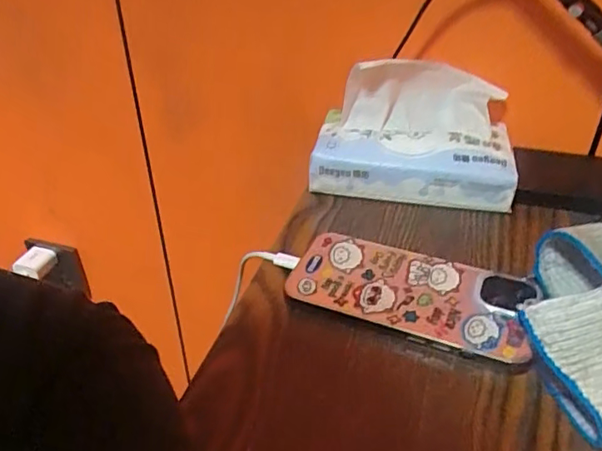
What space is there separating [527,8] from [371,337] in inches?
11.01

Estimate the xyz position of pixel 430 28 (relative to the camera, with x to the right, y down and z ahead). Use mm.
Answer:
(89, -135, 383)

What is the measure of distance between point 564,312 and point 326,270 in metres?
0.136

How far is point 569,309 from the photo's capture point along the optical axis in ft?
0.872

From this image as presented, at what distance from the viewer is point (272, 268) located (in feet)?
1.203

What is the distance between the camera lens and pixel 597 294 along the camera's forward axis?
0.261 meters

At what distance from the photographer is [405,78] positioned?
0.405m

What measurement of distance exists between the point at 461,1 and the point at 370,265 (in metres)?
0.179

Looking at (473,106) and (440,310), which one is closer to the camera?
(440,310)

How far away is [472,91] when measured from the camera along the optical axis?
41.8cm

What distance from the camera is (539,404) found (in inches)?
11.04

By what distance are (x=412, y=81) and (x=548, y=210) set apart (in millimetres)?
135

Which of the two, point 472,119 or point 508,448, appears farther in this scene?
point 472,119

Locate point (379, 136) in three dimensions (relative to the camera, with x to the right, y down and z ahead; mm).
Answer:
(57, -65, 409)

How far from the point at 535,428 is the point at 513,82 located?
347mm

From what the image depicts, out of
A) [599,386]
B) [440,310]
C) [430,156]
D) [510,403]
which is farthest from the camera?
[430,156]

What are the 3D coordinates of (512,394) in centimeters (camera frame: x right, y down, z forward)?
(10.7, 8.6, 28.6)

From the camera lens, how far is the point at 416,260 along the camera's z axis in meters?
0.352

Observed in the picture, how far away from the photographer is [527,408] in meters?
0.280

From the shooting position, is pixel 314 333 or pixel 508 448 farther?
pixel 314 333

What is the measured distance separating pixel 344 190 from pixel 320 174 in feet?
0.075

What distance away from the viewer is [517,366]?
296 mm

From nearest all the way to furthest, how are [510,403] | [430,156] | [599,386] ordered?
[599,386] < [510,403] < [430,156]
